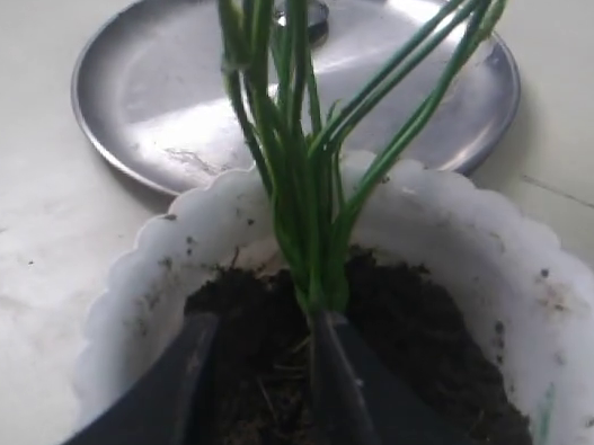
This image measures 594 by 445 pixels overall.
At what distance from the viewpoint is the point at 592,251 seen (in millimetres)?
259

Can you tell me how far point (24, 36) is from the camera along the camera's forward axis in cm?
38.1

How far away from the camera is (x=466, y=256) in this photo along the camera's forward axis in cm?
15.9

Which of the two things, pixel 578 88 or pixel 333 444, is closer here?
pixel 333 444

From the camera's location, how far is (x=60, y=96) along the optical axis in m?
0.334

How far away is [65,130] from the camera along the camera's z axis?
1.026 ft

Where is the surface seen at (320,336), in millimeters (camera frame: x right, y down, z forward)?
(4, 22, 107)

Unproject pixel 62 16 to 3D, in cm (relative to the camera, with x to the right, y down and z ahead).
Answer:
(-17.3, -15.2, 40.0)

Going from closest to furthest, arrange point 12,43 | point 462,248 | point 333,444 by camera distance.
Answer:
point 333,444
point 462,248
point 12,43

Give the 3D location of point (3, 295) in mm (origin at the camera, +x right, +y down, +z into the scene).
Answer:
(-126, 31, 236)

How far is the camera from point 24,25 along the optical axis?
1.285ft

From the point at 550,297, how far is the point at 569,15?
0.341 m

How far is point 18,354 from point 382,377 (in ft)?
0.586

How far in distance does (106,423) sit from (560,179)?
0.273 meters

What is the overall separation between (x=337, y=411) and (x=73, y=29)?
0.377m

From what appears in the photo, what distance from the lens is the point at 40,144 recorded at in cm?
30.4

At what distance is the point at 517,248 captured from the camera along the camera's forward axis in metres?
0.150

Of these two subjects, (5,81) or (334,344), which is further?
(5,81)

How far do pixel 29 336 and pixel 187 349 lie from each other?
15.6 centimetres

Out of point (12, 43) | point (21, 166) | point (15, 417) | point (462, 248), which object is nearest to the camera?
point (462, 248)

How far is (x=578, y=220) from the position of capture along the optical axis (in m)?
0.272

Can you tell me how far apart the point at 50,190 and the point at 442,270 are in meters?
0.206

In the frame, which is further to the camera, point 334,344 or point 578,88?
point 578,88
